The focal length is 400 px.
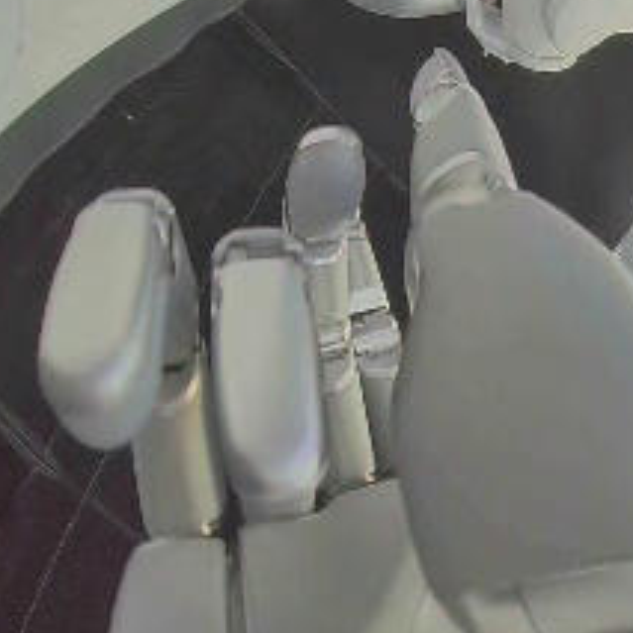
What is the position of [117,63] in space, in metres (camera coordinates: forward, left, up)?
(0.264, 0.157, 0.138)

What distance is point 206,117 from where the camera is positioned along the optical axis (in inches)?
30.92

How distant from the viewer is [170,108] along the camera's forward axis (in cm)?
76.4

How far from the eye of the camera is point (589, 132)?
2.919ft

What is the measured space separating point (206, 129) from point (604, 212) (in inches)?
45.45

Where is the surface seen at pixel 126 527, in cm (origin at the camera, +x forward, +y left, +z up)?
(62.9, 32.6, -27.9)

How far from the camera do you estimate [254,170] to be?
32.73 inches

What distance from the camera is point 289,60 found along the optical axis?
2.562 ft

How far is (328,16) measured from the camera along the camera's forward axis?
0.74 meters

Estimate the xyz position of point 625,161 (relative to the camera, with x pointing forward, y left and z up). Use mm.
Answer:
(916, -922, 364)

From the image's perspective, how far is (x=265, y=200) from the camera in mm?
851

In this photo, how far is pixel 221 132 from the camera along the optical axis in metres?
0.80

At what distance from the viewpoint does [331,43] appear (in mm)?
772
